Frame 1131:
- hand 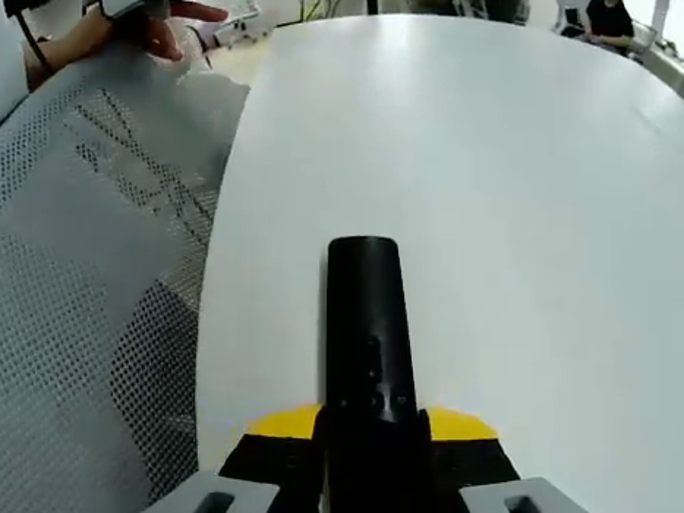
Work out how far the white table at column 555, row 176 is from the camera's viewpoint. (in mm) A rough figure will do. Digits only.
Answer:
198
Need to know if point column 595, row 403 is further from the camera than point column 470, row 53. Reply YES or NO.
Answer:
NO
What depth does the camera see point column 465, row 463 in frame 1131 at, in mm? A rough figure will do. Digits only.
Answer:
66
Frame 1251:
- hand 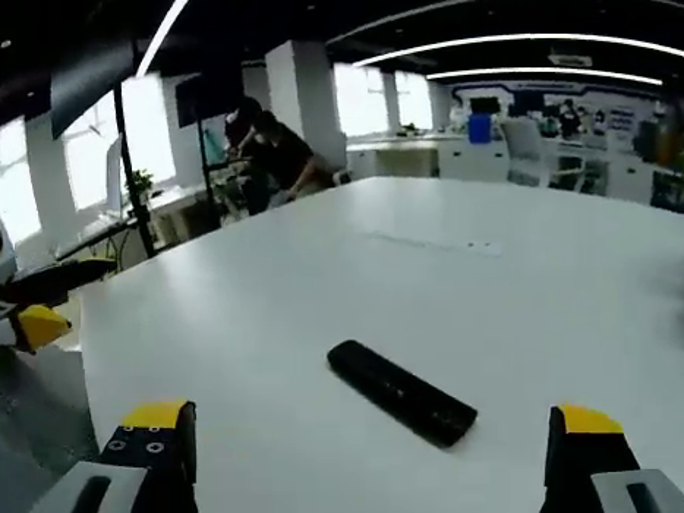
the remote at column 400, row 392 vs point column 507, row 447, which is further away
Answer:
remote at column 400, row 392
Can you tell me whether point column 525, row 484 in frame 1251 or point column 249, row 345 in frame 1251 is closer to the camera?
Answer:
point column 525, row 484 in frame 1251
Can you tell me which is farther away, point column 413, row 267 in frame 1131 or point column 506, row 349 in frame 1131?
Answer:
point column 413, row 267 in frame 1131
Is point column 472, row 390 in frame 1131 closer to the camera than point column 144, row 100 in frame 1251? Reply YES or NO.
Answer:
YES
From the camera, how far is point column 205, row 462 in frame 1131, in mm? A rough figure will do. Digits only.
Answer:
115
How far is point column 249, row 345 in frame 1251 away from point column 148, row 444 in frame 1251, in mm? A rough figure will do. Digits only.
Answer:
281
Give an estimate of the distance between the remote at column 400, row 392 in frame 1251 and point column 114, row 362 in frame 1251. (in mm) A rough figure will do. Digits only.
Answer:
372
